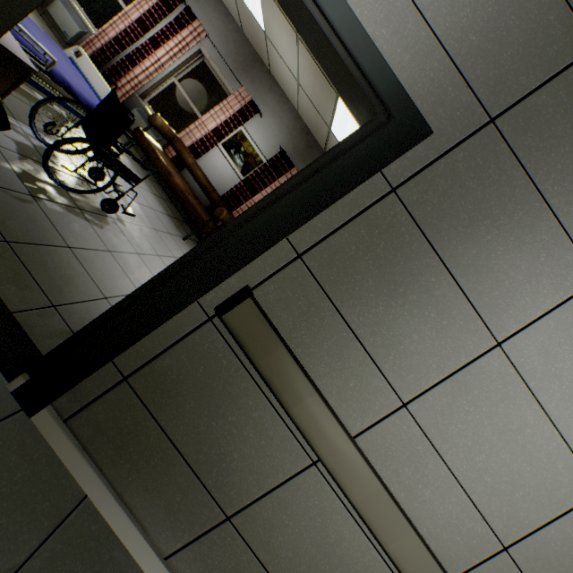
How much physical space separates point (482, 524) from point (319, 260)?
1410mm

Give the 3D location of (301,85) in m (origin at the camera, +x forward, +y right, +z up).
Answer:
(5.01, 0.26, 3.51)

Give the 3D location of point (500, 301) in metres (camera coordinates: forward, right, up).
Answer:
(1.24, 0.93, -0.06)

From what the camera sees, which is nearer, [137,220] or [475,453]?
[475,453]

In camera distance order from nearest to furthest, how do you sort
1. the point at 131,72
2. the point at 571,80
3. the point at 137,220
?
the point at 571,80 → the point at 137,220 → the point at 131,72

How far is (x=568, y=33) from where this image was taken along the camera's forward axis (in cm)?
116

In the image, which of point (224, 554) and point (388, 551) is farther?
point (224, 554)

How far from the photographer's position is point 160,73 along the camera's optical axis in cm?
610

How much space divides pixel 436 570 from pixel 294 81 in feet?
20.8

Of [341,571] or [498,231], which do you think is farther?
[341,571]

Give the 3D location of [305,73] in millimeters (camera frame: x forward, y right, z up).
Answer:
(4570, 307, 3392)

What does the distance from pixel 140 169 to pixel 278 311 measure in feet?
18.6

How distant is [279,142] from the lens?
610 cm

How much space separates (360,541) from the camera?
133 cm

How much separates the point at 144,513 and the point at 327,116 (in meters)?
5.45

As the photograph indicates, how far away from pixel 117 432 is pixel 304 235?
1.26 m

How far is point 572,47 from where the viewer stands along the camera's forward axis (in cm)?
117

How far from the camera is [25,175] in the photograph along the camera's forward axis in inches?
93.7

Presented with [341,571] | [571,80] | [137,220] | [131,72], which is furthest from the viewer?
[131,72]

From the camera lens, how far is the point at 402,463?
1.30m

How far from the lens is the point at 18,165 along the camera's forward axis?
2.38 m

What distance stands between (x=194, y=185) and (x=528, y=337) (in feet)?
20.7

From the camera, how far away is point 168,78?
6.17 metres
